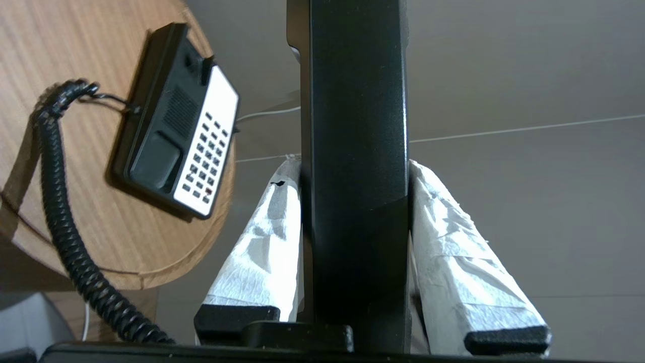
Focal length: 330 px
Question: If I'm looking through this camera, how far away is the surface at (598,133)? Report lengths in millimeters. Digits only.
Answer: 962

Question: Camera distance of the surface at (65,142)? Report lengths in millimeters. Digits only.
Answer: 296

Question: Looking at this photo, what's the depth of the surface at (210,118)? Report lengths in millimeters. Digits only.
Answer: 449

Question: Quick one: the surface at (368,216) nearer the lens than the surface at (155,271)? Answer yes or no.
Answer: Yes

Question: Tell me by how much the surface at (117,91) is farther from the camera than the surface at (56,19). Report lengths in millimeters. Digits only.
Answer: 61

Question: What's the as-the-crow-flies distance from the surface at (65,142) to the surface at (155,271)? Report lengths in millimeters. Digits only.
Answer: 173

